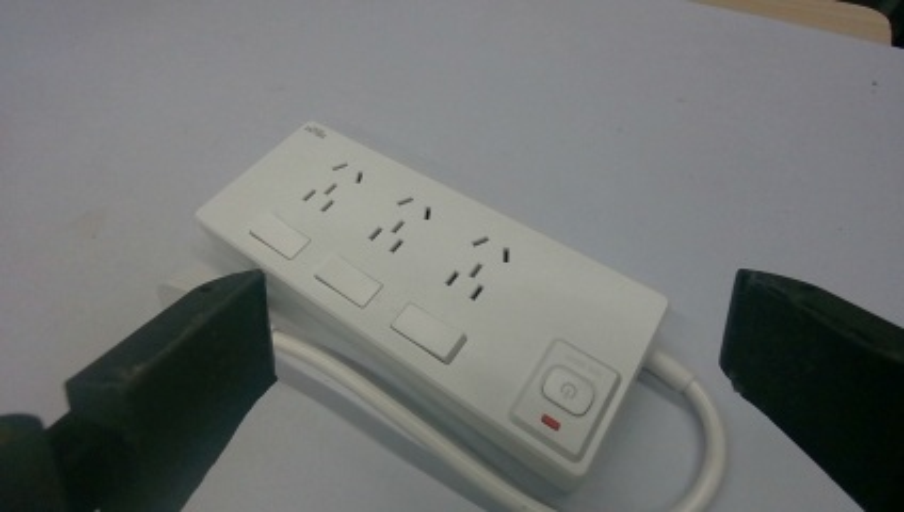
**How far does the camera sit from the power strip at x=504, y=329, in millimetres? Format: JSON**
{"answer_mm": 188}

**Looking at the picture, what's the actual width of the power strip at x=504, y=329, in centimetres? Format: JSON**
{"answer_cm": 9.1}

